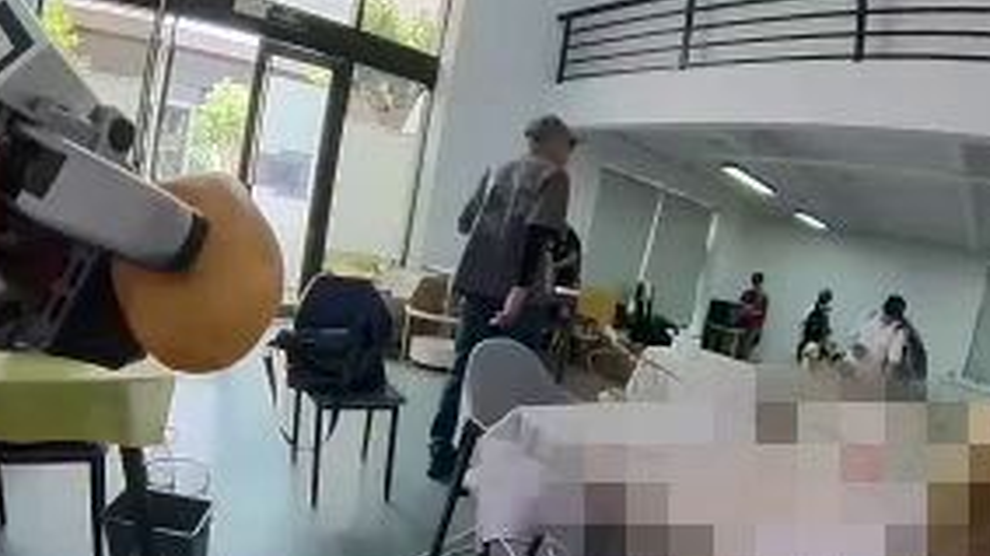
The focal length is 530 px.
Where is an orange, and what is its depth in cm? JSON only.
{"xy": [201, 281], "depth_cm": 18.2}
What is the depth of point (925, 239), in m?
5.13
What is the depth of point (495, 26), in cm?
512.1
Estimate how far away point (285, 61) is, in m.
4.35
